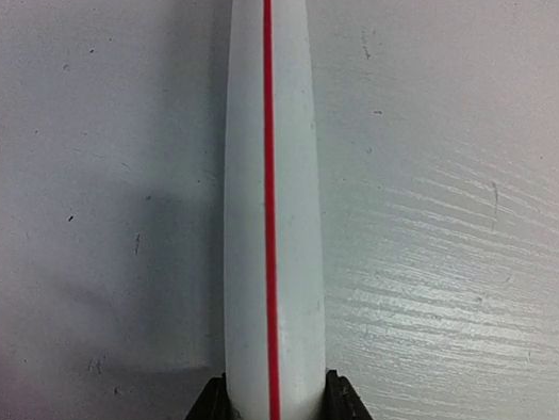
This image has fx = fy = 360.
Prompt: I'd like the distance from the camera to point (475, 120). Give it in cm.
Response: ~11.3 centimetres.

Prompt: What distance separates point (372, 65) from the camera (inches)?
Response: ~4.7 inches.

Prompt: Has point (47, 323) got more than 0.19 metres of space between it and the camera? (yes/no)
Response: No.

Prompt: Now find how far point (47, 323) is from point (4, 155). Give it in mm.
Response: ~71 millimetres.

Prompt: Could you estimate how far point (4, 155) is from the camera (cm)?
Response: ~11.8 centimetres.

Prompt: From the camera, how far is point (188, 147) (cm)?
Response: ~11.5 centimetres.

